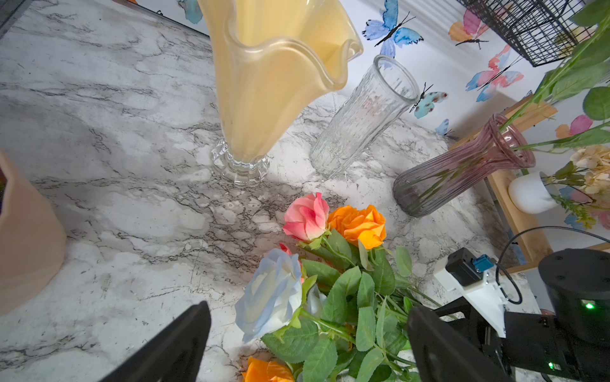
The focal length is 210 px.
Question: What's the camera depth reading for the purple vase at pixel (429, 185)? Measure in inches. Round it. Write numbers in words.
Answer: sixteen inches

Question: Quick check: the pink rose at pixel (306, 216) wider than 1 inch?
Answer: yes

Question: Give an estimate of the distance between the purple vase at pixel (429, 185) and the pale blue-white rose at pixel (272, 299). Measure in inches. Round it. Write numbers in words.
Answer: fourteen inches

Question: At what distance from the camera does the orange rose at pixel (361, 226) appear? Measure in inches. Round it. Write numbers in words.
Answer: eleven inches

